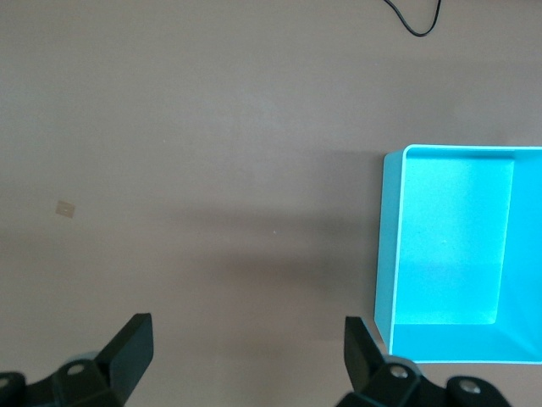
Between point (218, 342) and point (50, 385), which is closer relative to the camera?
point (50, 385)

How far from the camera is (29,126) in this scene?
530mm

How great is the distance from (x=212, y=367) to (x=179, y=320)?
106mm

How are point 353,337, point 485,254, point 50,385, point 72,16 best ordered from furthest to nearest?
point 485,254
point 72,16
point 353,337
point 50,385

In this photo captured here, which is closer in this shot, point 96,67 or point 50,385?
point 50,385

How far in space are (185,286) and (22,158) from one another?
0.34 meters

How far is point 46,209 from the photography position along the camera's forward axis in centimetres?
54.8

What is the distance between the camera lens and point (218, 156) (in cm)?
54.0

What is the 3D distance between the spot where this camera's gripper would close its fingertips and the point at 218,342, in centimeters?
46.4

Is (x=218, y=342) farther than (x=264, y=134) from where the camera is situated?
Yes

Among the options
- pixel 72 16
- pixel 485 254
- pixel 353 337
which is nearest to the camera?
pixel 353 337

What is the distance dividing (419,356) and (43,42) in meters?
0.76

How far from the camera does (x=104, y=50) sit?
51.7 centimetres

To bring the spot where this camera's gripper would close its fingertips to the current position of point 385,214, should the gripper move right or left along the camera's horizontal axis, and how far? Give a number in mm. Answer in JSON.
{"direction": "right", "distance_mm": 192}

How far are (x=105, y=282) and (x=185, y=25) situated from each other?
1.473 feet

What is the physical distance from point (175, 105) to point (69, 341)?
0.46m

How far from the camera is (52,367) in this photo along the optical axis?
22.97 inches

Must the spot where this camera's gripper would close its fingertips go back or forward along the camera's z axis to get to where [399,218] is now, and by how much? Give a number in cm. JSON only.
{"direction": "forward", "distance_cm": 29.3}

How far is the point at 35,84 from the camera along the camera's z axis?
522 millimetres

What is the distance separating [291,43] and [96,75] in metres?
0.32

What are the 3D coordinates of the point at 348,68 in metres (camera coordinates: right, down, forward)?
(0.121, -0.219, 0.525)

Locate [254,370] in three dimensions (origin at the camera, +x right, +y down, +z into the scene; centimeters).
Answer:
(-3.4, 30.0, 58.9)

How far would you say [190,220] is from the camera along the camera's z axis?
55.3cm

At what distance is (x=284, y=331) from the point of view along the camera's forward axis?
0.58 meters

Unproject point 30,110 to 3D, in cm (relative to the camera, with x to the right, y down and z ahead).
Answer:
(-39.5, -15.3, 52.7)

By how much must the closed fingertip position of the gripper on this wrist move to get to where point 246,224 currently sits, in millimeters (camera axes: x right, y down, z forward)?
(-35, -27, 391)

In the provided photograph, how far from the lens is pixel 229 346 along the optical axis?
0.58 metres
